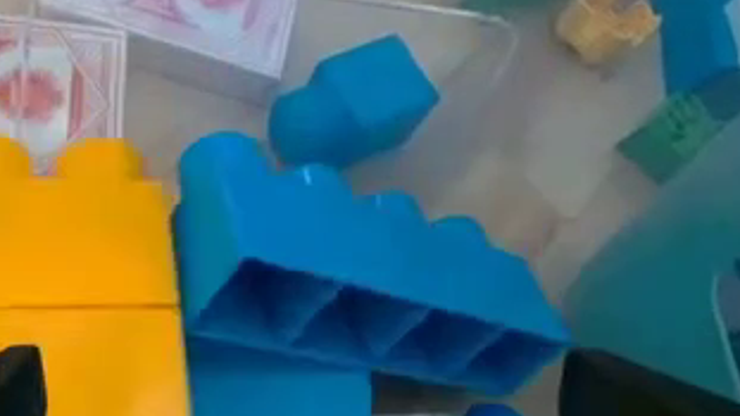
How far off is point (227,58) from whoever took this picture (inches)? 11.2 in.
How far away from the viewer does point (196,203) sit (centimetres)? 20.0 cm.
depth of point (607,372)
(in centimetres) 10.1 cm.
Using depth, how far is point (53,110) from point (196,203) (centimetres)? 8.1 cm.
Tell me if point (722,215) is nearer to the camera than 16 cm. No.
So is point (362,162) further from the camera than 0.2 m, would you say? Yes.
